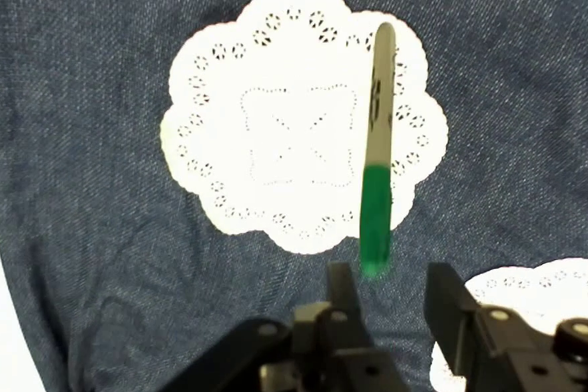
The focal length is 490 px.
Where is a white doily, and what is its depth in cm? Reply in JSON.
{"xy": [295, 133], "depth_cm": 43.9}
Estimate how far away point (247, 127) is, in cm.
44.2
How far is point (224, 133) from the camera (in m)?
0.447
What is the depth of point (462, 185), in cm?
44.9
